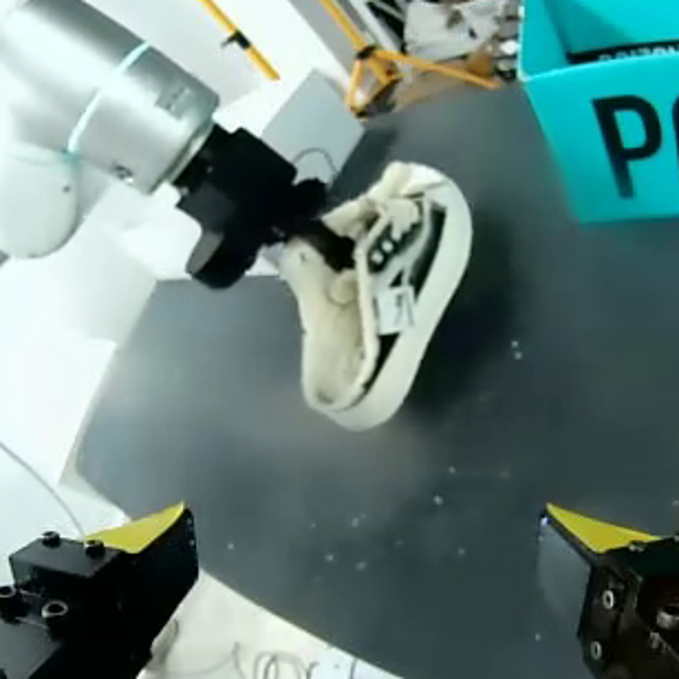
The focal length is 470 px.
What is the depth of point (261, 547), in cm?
39.7
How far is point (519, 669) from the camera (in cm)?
23.6
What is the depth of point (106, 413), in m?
0.72
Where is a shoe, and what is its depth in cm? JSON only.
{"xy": [371, 316], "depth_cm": 34.8}
